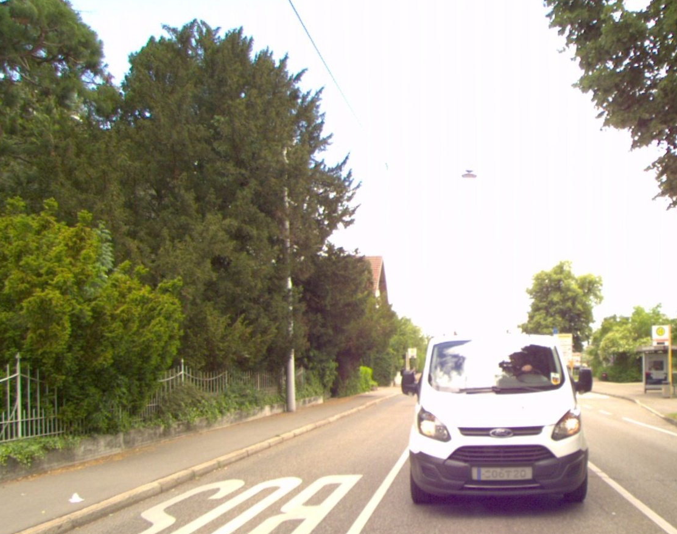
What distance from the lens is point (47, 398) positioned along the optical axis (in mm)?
9227

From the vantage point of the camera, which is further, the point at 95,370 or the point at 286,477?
the point at 95,370

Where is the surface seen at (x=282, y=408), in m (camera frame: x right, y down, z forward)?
(-1.67, 4.62, 18.37)

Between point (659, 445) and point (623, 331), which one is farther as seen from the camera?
point (623, 331)

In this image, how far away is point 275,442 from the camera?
40.8 ft

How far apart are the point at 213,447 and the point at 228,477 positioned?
104 inches

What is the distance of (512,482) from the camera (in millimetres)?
4909

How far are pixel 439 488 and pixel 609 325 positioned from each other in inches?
2114

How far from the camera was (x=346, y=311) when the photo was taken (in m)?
23.0

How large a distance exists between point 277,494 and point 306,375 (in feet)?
47.2

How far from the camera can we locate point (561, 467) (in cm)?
492

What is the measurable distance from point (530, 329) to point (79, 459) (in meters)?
61.2

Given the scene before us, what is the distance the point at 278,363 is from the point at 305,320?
12.4 feet

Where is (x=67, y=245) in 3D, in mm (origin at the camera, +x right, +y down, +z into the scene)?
(-4044, -215, 10167)

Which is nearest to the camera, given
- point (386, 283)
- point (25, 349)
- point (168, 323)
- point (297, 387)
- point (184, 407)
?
point (25, 349)

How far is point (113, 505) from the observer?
7174 millimetres

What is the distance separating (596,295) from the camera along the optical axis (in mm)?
62990

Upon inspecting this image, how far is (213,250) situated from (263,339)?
3145mm

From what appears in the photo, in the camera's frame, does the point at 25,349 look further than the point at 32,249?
No

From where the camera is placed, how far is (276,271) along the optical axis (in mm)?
17585

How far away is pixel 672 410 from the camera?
17.3m

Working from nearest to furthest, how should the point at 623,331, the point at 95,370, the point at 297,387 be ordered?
the point at 95,370 → the point at 297,387 → the point at 623,331

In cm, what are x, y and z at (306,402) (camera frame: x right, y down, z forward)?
(-105, 509, 2099)
